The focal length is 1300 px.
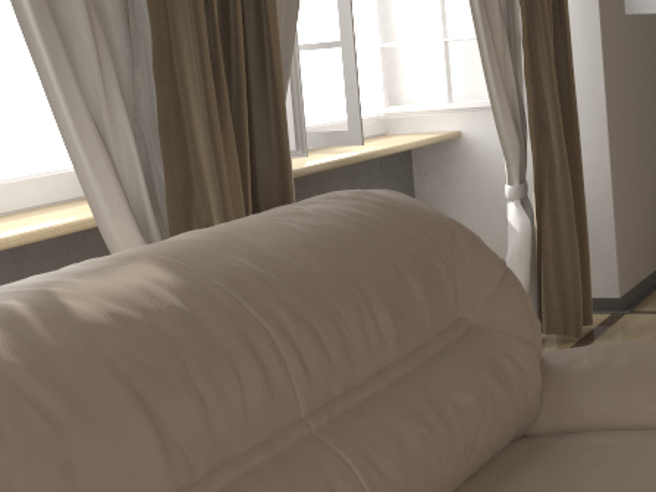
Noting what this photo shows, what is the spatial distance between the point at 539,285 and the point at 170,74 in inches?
100

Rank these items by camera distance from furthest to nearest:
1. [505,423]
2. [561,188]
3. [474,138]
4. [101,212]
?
[474,138], [561,188], [101,212], [505,423]

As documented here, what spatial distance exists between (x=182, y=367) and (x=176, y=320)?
0.09 metres

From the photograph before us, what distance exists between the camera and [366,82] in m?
5.73

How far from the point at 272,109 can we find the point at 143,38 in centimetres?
37

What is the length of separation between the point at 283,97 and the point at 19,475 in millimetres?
1857

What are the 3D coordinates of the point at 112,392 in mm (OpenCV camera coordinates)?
(-242, 164, 1482)

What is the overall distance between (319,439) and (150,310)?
0.97ft

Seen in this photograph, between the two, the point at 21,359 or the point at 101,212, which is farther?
the point at 101,212

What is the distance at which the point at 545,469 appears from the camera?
2106mm

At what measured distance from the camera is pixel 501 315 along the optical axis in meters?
2.37

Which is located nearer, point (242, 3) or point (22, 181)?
point (242, 3)

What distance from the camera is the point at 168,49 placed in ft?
9.00

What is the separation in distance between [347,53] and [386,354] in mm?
2158

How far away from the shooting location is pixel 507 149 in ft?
16.0

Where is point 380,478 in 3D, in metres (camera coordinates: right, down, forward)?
(0.07, 0.31, 1.79)

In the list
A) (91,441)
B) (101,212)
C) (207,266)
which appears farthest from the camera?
(101,212)

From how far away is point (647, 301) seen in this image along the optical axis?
5.64m

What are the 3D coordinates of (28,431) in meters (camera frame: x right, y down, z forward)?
(-0.31, 0.19, 1.36)

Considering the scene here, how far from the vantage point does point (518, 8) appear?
16.4 feet

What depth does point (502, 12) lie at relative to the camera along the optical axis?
480 cm

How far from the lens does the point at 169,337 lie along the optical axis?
163cm

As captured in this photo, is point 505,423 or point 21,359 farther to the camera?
point 505,423
